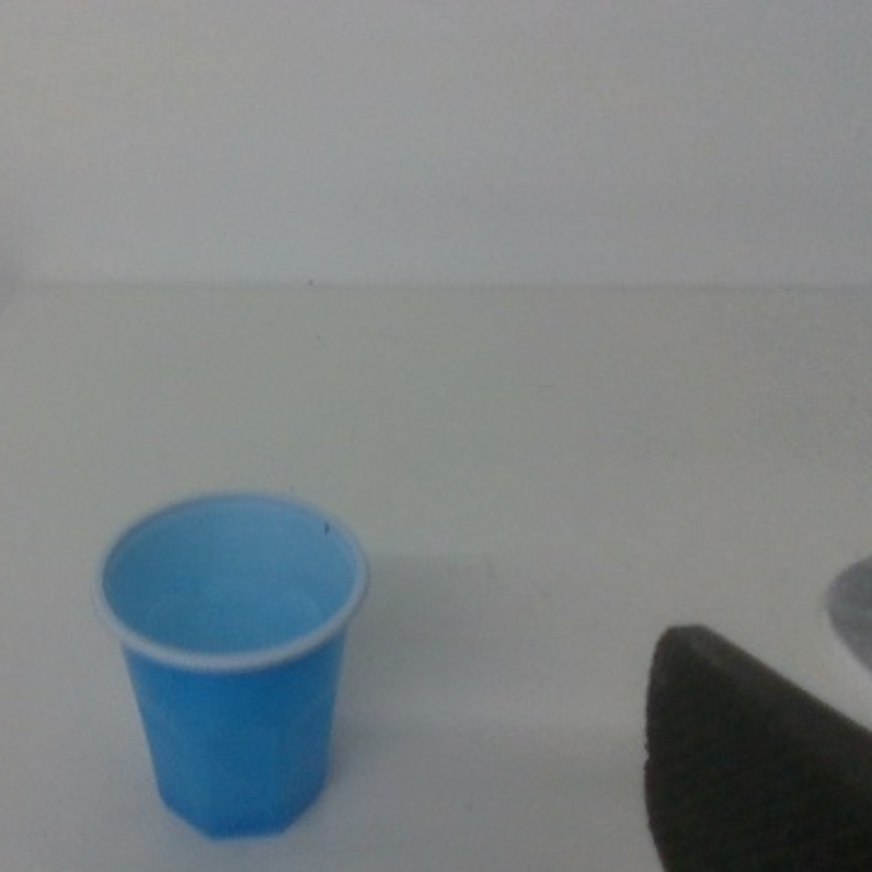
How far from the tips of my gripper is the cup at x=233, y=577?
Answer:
Distance from the claw tips to the cup is estimated at 19.1 centimeters.
